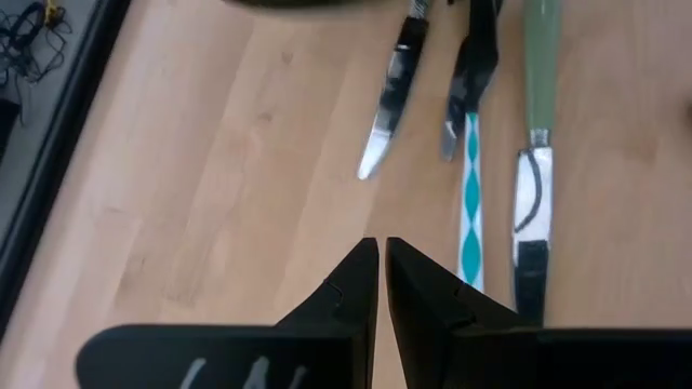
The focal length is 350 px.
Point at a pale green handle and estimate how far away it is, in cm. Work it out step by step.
Location: (542, 111)
Opposite edges: (526, 65), (556, 65)
Size in the image = 556 - 526 = 30 px
Real size ≈ 1.6 cm
Distance = focal length × real size / size in the image = 350 × 1.6 / 30 = 18.7 cm
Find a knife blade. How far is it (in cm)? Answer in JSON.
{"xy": [414, 28], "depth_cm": 23.2}
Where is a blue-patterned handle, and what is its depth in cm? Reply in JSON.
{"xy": [471, 193], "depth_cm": 19.9}
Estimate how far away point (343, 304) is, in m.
0.07
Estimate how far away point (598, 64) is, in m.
0.19
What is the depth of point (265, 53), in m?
0.27
